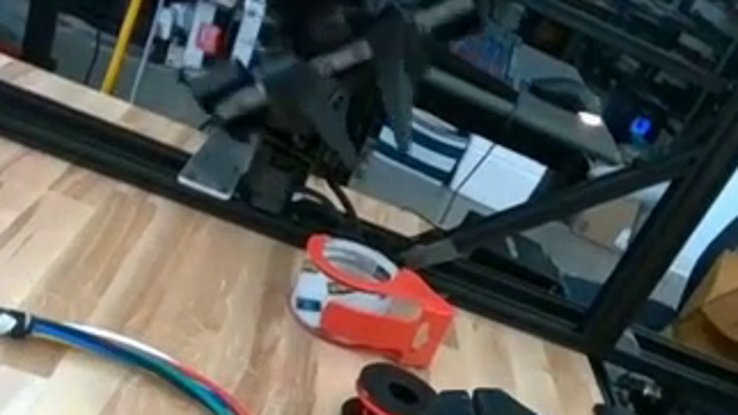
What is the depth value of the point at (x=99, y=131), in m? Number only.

0.729

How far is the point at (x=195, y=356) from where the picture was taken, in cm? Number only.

52.0

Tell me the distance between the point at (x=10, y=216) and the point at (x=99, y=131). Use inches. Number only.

6.5

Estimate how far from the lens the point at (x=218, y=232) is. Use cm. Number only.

68.5

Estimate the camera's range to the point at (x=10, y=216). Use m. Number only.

0.584

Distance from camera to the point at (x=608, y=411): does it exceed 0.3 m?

Yes.

